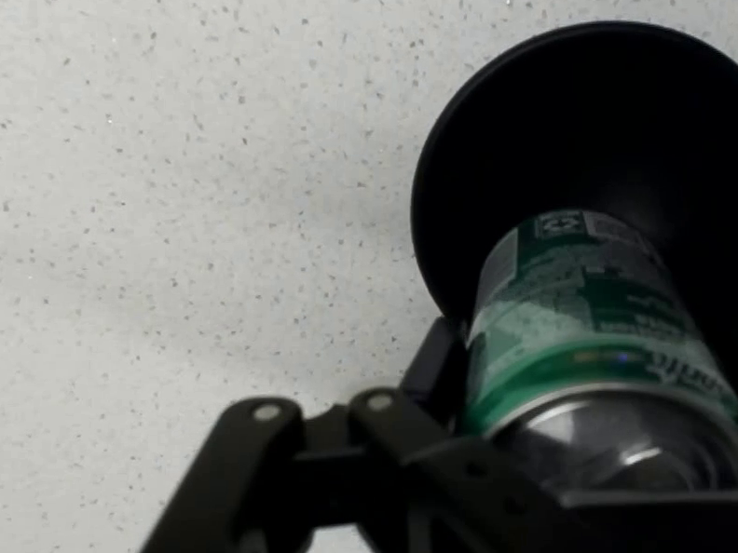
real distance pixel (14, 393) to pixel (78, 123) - 5.9 inches
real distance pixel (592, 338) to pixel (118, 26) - 9.4 inches
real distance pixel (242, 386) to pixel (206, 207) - 3.5 inches
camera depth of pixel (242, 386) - 13.3 inches
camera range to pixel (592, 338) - 4.9 inches
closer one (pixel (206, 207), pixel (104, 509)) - pixel (206, 207)
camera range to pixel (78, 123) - 12.0 inches
